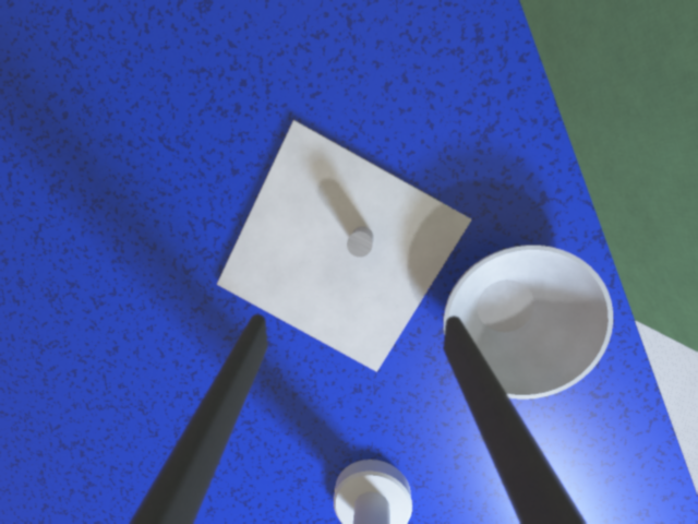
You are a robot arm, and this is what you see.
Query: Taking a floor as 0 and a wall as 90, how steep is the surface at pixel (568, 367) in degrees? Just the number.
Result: 67
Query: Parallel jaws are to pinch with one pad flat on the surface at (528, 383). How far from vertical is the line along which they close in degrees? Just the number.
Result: 66
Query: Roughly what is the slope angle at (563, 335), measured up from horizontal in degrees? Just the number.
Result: 50
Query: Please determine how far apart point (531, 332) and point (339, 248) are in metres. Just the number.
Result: 0.212
